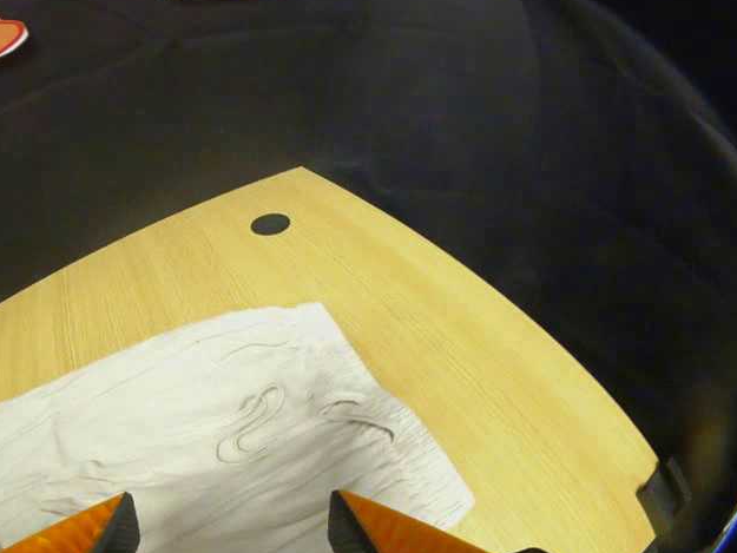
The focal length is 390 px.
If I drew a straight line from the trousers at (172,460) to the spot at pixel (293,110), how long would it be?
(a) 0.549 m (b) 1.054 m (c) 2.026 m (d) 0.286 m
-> a
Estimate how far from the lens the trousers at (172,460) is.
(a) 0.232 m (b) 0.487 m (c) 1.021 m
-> a
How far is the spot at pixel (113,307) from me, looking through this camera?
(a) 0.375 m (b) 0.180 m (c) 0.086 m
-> a
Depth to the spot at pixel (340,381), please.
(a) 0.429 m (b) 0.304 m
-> b
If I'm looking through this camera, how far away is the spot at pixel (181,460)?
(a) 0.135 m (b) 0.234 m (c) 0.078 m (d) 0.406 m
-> b
